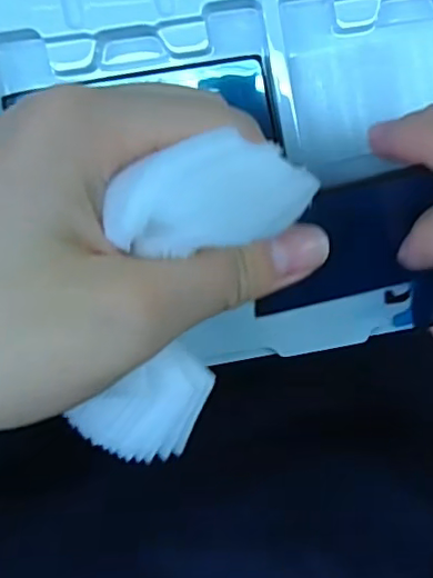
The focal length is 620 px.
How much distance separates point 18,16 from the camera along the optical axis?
21.1 cm

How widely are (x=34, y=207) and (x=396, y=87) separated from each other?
0.140m

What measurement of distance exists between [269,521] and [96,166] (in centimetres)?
14.8

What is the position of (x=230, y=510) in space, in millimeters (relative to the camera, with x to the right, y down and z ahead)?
(7, 79, 236)

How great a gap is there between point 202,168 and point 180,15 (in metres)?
0.100

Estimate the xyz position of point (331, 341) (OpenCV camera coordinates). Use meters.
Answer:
(0.045, 0.019, 0.234)

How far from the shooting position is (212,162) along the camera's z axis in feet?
0.443

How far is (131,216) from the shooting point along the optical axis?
5.10 inches

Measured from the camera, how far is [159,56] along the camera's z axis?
0.729 ft

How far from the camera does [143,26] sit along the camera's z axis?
211 mm

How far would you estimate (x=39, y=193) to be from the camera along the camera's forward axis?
0.457ft

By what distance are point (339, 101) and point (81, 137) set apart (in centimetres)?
10.6

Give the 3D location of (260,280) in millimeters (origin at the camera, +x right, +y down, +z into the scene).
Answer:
(12, -3, 164)

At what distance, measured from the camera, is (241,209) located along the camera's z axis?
5.26 inches

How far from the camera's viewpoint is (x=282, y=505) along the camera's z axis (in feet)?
0.779

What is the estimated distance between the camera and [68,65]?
0.716ft
